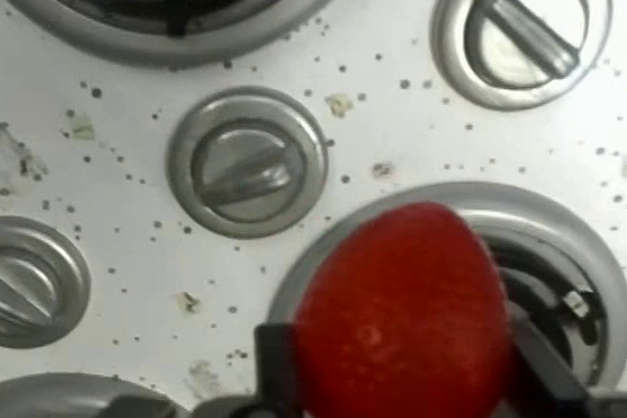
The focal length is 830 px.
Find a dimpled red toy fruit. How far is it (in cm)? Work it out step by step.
Pixel: (403, 329)
Endpoints: (296, 343), (508, 323)
Apparent size = √((508 - 296)² + (343 - 323)²) = 213 px
Real size ≈ 3.9 cm
Distance = focal length × real size / apparent size = 830 × 3.9 / 213 = 15.2 cm
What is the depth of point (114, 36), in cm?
25.6
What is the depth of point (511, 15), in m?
0.25
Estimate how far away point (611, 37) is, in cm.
26.4
